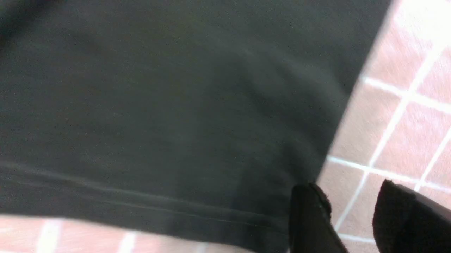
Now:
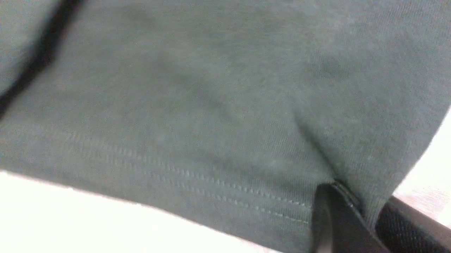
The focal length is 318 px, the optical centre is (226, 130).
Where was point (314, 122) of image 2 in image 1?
[244, 147]
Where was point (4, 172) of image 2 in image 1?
out of view
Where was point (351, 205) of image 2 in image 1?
on the gripper
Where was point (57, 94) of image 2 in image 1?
out of view
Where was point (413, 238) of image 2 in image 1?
on the gripper
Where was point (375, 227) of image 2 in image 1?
on the gripper
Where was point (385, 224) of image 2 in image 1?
on the gripper
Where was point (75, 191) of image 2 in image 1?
out of view
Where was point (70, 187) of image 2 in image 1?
out of view
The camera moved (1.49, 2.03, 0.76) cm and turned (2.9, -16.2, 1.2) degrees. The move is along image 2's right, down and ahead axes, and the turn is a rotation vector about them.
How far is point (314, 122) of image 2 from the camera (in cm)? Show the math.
Match in image 1: (244, 147)
Lens distortion: small
Corrected for the turn = (244, 147) rotated by (-2.9, 16.2, -1.2) degrees = (339, 163)
Shift in y = 163 - 122 = 41 px
Pixels from centre = 163 - 130 = 33 px
Depth = (focal length × move down - pixels from centre × move ahead) / shift = (318 × 2.03 - 33 × 0.76) / 41 = (645.54 - 25.08) / 41 = 620.46 / 41 = 15.1 cm
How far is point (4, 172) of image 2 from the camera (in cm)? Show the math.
Match in image 1: out of view, so can't triangulate
Depth by eye ≈ 18.1 cm
